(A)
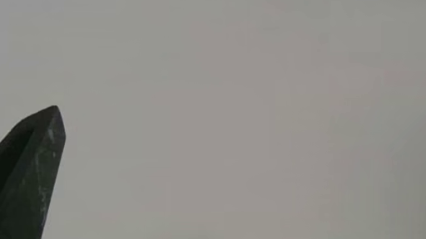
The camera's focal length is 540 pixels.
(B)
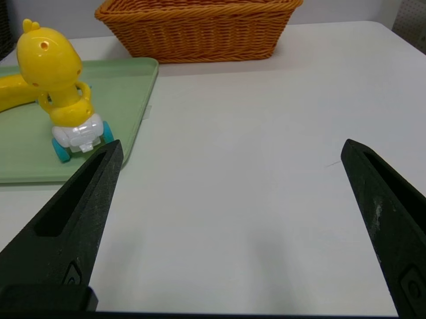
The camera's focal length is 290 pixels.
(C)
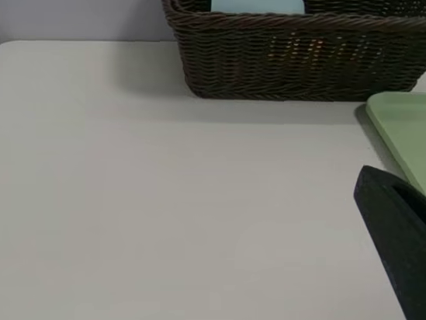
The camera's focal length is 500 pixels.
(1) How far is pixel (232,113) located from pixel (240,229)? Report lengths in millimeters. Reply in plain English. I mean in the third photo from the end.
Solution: A string stretched from pixel (232,113) to pixel (240,229) would measure 78 mm.
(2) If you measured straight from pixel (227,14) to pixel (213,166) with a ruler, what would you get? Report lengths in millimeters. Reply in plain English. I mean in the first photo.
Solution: Taking depth into account, pixel (227,14) and pixel (213,166) are 128 mm apart.
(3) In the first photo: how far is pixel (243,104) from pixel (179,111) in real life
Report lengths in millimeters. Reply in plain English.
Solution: The distance from pixel (179,111) to pixel (243,104) is 39 mm.
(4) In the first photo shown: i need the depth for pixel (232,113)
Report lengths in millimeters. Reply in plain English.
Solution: From the lens, pixel (232,113) is about 324 mm away.
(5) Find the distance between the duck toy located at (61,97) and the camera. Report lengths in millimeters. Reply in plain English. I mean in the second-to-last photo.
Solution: The distance from the camera to the duck toy located at (61,97) is 256 mm.
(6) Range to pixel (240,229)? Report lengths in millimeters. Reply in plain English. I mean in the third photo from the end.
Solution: The camera sees pixel (240,229) at a depth of 275 mm.
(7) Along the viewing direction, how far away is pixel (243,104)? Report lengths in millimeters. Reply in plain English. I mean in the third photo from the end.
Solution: From where the picture was taken, pixel (243,104) is about 328 mm away.
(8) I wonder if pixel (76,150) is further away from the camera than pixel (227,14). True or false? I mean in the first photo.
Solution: false
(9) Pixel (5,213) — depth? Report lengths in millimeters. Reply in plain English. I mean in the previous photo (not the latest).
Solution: Pixel (5,213) sits 244 mm from the camera.
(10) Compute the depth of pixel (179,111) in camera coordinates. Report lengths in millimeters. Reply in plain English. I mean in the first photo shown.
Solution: The camera sees pixel (179,111) at a depth of 327 mm.
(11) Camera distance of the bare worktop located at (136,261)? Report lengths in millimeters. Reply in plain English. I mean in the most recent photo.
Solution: The camera's distance to the bare worktop located at (136,261) comes out to 343 mm.
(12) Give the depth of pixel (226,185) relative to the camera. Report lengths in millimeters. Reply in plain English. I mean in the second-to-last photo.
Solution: Along the camera's viewing axis, pixel (226,185) is 256 mm out.
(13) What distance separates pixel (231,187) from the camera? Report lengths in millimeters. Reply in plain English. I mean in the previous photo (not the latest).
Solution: From the look of it, pixel (231,187) is 254 mm from the camera.
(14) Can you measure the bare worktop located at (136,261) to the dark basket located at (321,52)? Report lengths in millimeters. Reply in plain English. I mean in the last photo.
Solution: The actual distance between the bare worktop located at (136,261) and the dark basket located at (321,52) is close to 286 mm.
